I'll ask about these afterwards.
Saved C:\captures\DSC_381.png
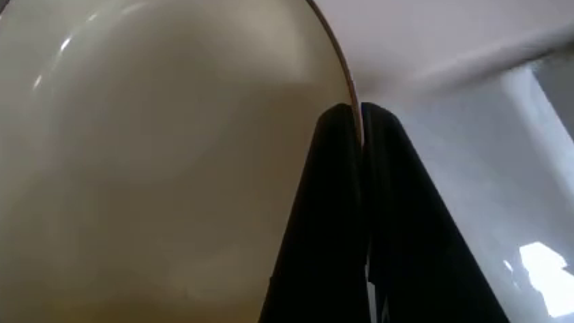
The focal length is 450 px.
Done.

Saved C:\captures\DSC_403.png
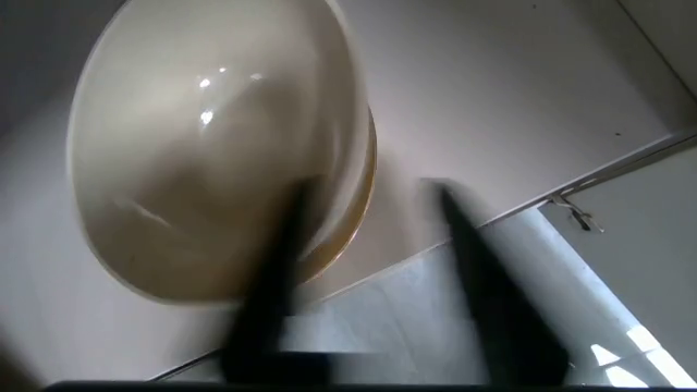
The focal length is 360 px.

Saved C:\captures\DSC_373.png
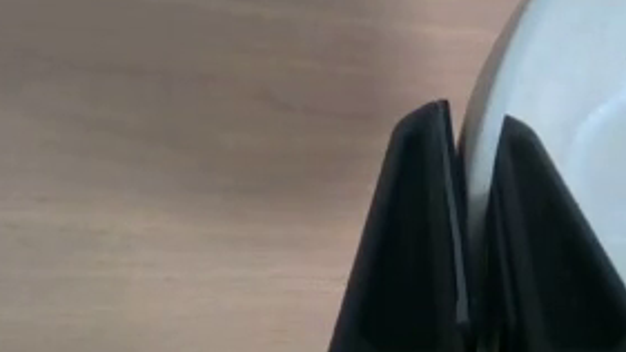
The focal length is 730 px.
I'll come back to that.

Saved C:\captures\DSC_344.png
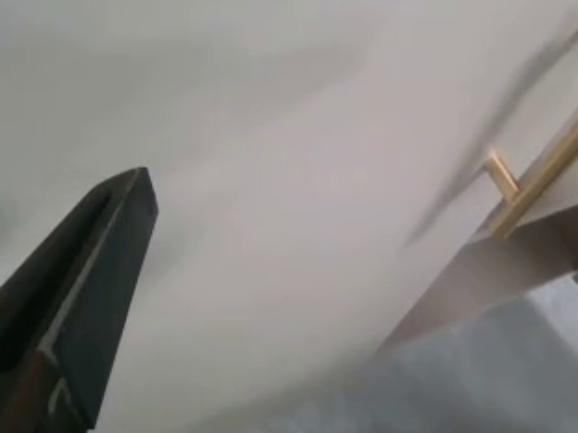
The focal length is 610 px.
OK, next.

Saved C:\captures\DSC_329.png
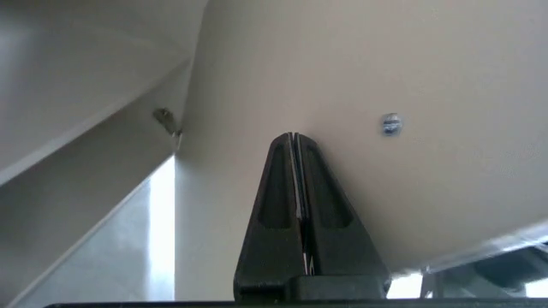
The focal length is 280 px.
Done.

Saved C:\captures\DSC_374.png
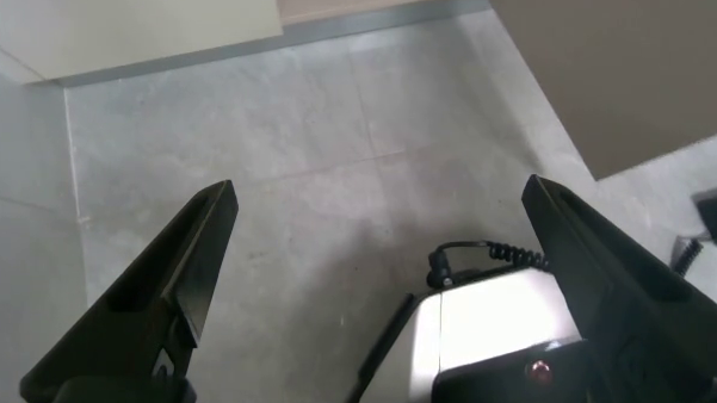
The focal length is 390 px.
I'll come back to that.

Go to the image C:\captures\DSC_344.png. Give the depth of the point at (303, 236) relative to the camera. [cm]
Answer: 28.6 centimeters
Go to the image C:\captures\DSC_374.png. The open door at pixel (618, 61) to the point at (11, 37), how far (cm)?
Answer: 83.6 centimeters
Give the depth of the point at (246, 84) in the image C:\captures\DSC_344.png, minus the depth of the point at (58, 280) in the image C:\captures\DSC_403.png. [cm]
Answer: -9.5 centimeters
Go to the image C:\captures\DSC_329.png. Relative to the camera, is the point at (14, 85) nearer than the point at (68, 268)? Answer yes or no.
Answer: Yes
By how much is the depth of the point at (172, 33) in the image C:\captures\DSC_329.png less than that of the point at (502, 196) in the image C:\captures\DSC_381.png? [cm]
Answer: 8.3 centimeters
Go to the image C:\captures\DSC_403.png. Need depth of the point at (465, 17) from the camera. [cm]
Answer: 19.6 centimeters
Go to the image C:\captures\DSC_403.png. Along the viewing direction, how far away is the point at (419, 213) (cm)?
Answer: 19.5 centimeters
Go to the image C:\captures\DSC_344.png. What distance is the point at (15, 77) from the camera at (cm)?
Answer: 13.8 centimeters
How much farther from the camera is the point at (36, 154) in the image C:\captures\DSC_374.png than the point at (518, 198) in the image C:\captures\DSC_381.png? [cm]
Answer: 9.8 centimeters
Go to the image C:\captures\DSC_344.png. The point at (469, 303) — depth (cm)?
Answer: 78.0 centimeters
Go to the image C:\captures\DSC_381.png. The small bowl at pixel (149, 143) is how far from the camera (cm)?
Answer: 17.8 centimeters
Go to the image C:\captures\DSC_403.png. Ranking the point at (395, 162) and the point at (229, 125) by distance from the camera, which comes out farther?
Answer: The point at (395, 162)
